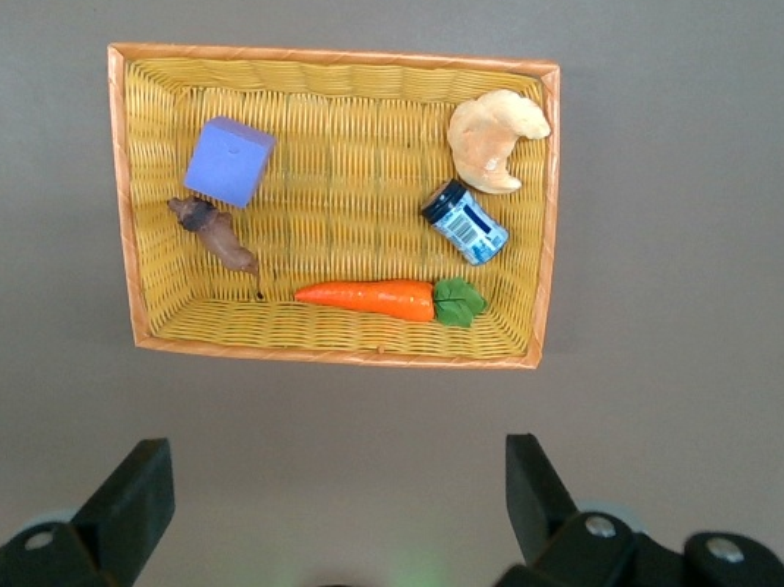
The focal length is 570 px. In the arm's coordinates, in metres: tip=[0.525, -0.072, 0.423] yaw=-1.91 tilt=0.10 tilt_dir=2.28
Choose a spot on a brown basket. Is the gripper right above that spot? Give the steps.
Brown basket: pixel (356, 119)
Spot straight below the gripper: (384, 213)
Gap right in the picture ≈ -0.025 m
Gap up in the picture ≈ 0.093 m
Picture right, in the arm's axes = (cos(yaw), sin(yaw)) = (cos(-1.91), sin(-1.91)) = (-0.333, -0.943)
Picture up, in the arm's axes = (-sin(yaw), cos(yaw)) = (0.943, -0.333)
Move = gap right × picture right + gap up × picture up = -0.025 × (-0.333, -0.943) + 0.093 × (0.943, -0.333) = (0.096, -0.007) m
Goal = tip + move = (0.525, -0.072) + (0.096, -0.007) = (0.621, -0.079) m
Distance to move = √(0.096² + (-0.007)²) = 0.096 m
Lined up (within 0.02 m)? 0.096 ≥ 0.02, so no
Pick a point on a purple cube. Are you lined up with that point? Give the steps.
Purple cube: pixel (233, 151)
Spot straight below the gripper: (384, 213)
Gap right in the picture ≈ -0.131 m
Gap up in the picture ≈ 0.066 m
Picture right, in the arm's axes = (cos(yaw), sin(yaw)) = (cos(-1.91), sin(-1.91)) = (-0.333, -0.943)
Picture up, in the arm's axes = (-sin(yaw), cos(yaw)) = (0.943, -0.333)
Move = gap right × picture right + gap up × picture up = -0.131 × (-0.333, -0.943) + 0.066 × (0.943, -0.333) = (0.106, 0.102) m
Goal = tip + move = (0.525, -0.072) + (0.106, 0.102) = (0.631, 0.030) m
Distance to move = √(0.106² + 0.102²) = 0.147 m
Lined up (within 0.02 m)? 0.147 ≥ 0.02, so no
